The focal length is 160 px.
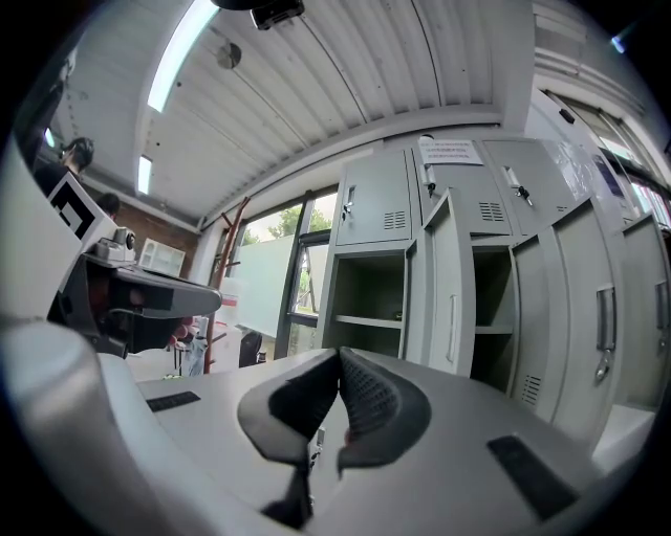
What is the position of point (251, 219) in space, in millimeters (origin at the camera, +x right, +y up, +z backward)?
(-1687, 979, -2759)

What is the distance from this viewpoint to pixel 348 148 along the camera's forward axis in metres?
1.405

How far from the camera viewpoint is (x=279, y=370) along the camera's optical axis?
0.234 feet

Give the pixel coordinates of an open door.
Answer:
(447, 282)

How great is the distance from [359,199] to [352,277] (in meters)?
0.323

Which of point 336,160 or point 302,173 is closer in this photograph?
point 336,160

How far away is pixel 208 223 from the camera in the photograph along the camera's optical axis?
10.829 ft

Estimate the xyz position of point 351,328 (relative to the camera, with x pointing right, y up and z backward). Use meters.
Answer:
(0.055, -0.247, -0.650)

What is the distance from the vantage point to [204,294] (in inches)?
5.18

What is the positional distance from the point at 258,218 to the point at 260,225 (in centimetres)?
20.1

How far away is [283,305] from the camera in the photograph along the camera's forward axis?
163.0 centimetres

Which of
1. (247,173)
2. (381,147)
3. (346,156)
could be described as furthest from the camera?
(247,173)

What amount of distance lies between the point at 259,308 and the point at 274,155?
2.066 m

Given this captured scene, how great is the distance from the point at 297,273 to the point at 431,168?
5.101 feet

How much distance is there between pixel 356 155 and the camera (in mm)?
1385

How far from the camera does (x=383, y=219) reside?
0.505m

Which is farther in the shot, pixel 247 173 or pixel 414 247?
pixel 247 173

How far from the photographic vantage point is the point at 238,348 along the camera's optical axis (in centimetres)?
132.3
